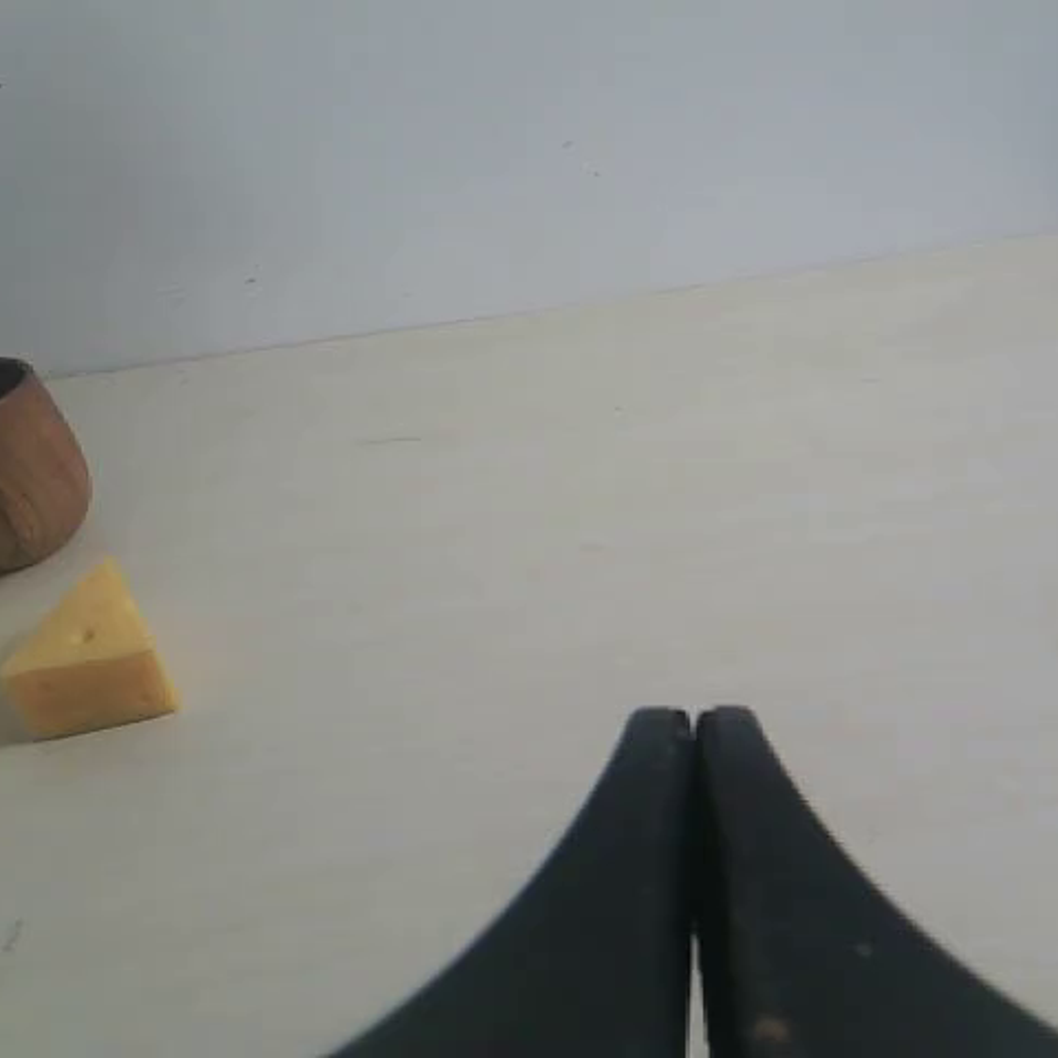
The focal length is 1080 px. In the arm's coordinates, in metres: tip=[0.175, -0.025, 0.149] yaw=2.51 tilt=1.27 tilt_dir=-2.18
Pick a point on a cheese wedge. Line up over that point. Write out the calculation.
Cheese wedge: pixel (87, 653)
Going straight down, the gripper lands: below the image
Offset right in the image ≈ -0.213 m
Offset up in the image ≈ 0.188 m
Image right, in the arm's axes = (cos(yaw), sin(yaw)) = (cos(2.51), sin(2.51)) = (-0.807, 0.590)
Image up, in the arm's axes = (-sin(yaw), cos(yaw)) = (-0.590, -0.807)
Move = offset right × image right + offset up × image up = -0.213 × (-0.807, 0.590) + 0.188 × (-0.590, -0.807) = (0.061, -0.277) m
Target = tip + move = (0.175, -0.025) + (0.061, -0.277) = (0.236, -0.302) m
Length of the move = √(0.061² + (-0.277)²) = 0.284 m
Lined up to begin with (within 0.02 m)? 0.284 ≥ 0.02, so no
